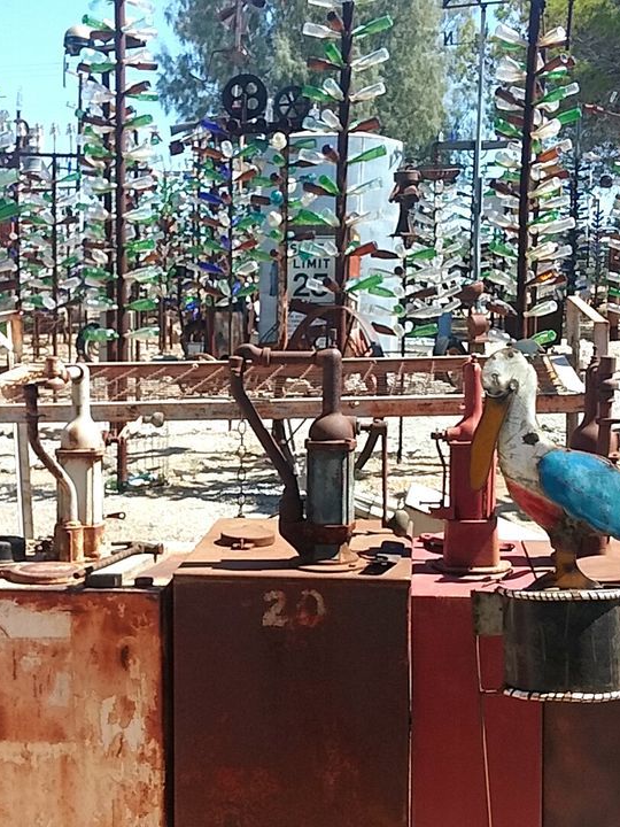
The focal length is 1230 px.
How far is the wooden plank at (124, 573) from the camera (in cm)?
328.3
